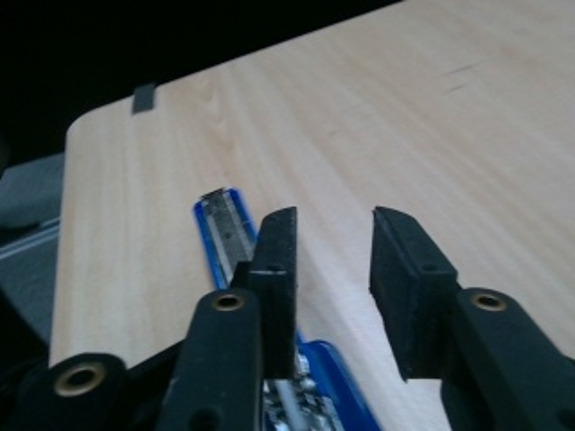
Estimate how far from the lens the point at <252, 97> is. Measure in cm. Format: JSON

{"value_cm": 33.2}

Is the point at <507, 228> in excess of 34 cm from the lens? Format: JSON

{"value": false}

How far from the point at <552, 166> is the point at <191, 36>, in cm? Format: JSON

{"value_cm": 69.9}

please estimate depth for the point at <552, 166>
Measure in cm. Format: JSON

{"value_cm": 21.6}

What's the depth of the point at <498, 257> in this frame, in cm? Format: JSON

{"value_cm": 18.5}

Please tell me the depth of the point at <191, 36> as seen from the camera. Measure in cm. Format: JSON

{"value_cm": 74.6}

